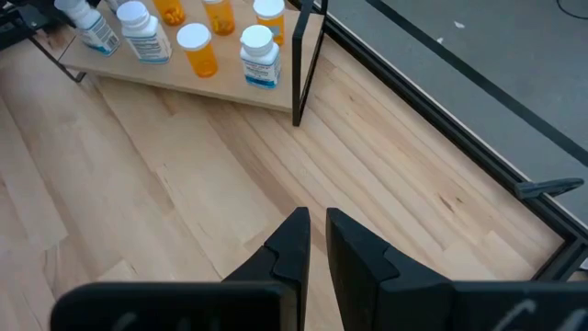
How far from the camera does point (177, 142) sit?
46.8 centimetres

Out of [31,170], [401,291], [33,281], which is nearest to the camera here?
[401,291]

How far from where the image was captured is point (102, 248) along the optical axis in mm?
406

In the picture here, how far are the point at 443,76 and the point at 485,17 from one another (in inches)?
21.18

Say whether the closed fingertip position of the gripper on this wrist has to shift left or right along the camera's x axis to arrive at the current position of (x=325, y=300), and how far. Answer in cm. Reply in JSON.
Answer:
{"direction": "right", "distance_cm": 3.3}

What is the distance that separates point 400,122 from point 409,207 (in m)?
0.139

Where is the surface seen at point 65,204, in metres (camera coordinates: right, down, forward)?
(-0.328, 0.055, 0.431)

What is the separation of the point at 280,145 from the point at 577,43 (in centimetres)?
207.7

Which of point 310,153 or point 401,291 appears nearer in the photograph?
point 401,291

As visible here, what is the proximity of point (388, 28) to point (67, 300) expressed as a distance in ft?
6.404

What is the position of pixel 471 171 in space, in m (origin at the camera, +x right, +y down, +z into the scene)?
(0.268, 0.007, 0.439)

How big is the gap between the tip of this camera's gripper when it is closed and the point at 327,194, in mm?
324

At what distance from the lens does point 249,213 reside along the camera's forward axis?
1.380 ft

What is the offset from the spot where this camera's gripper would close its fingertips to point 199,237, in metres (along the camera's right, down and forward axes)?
(-0.135, 0.079, 0.299)

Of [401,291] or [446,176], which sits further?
[446,176]

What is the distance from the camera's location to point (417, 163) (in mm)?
446

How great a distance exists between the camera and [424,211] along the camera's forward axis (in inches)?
16.44

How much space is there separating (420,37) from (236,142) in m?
1.618

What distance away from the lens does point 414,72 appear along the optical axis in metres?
1.583

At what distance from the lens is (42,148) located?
18.49 inches

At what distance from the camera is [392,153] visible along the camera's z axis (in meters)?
0.453

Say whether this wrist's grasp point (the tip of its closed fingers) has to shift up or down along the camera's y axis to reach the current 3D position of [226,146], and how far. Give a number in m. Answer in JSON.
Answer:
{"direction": "up", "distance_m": 0.049}

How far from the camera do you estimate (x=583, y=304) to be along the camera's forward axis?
3.6 cm

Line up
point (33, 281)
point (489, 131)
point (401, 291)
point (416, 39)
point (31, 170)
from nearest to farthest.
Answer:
point (401, 291) < point (33, 281) < point (31, 170) < point (489, 131) < point (416, 39)

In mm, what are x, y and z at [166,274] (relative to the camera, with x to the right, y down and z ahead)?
(-163, 142, 390)

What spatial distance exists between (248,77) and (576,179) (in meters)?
0.473

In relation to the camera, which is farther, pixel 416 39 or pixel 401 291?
pixel 416 39
